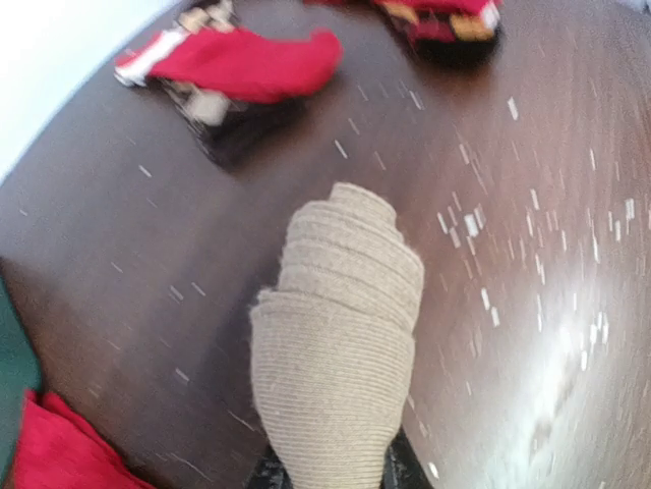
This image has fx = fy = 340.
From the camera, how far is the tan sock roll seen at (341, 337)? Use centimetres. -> ~7.5 centimetres
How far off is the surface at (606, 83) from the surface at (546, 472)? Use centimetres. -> ~29.7 centimetres
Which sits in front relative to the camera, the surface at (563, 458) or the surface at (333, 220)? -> the surface at (333, 220)
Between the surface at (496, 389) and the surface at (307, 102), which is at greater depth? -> the surface at (307, 102)
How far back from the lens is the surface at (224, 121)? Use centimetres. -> ~21.6 centimetres
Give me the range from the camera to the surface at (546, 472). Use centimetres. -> ~11.4 centimetres
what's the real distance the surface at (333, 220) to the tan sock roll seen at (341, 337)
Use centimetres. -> ~2.9 centimetres
